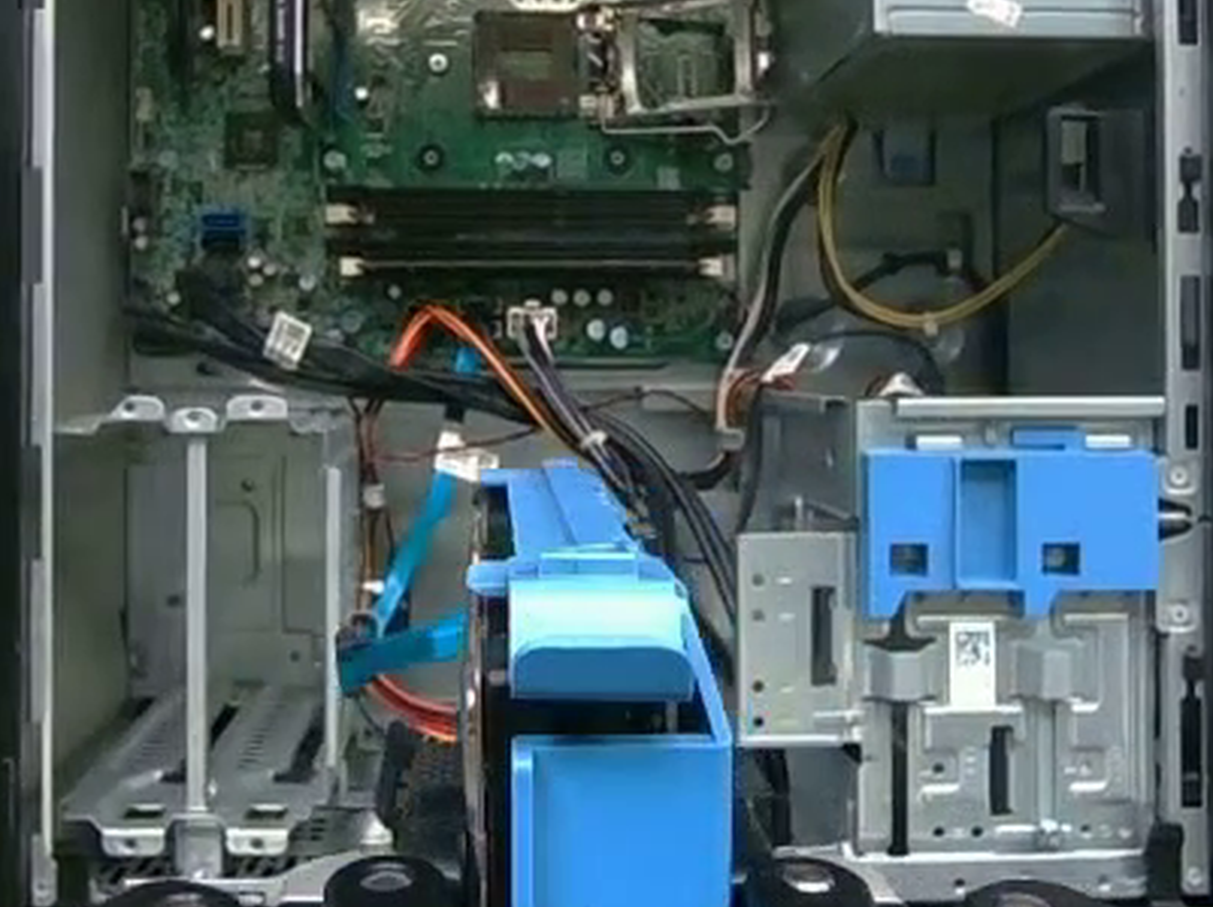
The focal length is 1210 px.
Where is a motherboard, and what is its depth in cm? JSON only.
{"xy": [455, 28], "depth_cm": 48.3}
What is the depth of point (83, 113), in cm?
41.9
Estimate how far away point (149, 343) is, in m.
0.464
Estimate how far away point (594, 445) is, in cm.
42.3
